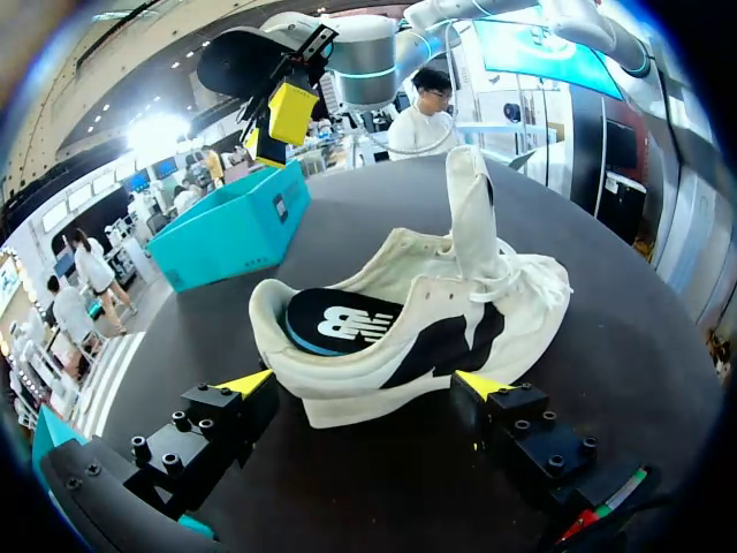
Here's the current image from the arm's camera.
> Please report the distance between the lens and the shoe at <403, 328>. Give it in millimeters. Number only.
135
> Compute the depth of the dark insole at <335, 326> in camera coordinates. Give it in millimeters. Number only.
158
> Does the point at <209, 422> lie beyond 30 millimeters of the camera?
yes
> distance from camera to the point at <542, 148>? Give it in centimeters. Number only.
148
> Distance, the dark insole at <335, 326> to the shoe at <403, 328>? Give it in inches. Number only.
2
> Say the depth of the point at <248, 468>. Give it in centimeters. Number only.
15
